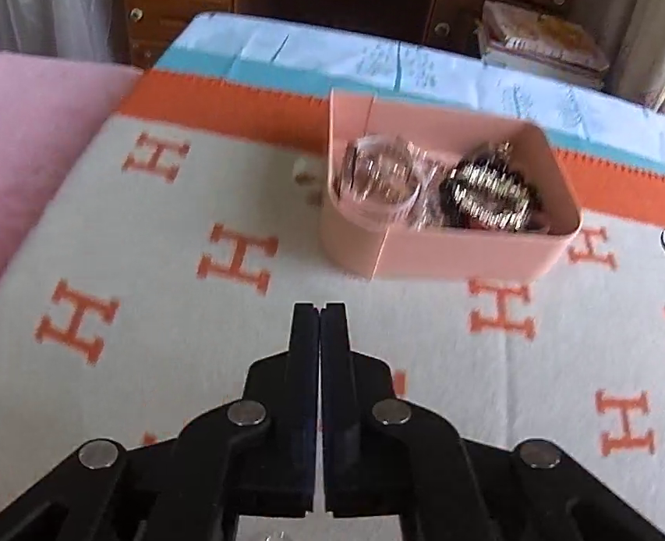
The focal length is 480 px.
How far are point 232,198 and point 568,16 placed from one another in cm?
106.0

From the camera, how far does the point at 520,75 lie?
489 millimetres

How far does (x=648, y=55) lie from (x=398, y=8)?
84.4 cm

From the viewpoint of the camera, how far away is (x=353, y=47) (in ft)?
1.558

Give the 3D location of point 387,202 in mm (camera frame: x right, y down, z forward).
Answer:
(38, -46, 323)

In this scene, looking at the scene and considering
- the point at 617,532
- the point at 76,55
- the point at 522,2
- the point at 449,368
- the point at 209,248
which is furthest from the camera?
the point at 76,55

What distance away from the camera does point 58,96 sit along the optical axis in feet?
1.829

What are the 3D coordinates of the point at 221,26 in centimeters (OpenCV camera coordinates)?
(-12.5, -27.0, 47.6)

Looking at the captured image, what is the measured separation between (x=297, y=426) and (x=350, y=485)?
15 millimetres

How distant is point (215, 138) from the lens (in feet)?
1.197

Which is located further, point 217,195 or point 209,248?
point 217,195

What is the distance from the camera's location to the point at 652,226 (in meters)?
0.366

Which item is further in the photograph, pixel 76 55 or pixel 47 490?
pixel 76 55

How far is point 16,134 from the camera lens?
509mm

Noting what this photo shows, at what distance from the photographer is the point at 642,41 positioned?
644 mm

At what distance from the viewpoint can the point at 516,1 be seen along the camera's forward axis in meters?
0.947

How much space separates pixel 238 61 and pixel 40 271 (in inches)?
11.13

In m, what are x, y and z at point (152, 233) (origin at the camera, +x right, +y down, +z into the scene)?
(-0.121, -0.022, 0.305)

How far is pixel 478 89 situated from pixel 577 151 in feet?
0.403

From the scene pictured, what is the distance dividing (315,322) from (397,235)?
16.8 centimetres

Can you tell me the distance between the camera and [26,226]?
17.40 inches

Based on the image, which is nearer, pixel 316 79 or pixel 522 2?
pixel 316 79

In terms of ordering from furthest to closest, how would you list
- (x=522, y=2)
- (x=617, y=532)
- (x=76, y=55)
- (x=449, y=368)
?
(x=76, y=55), (x=522, y=2), (x=449, y=368), (x=617, y=532)
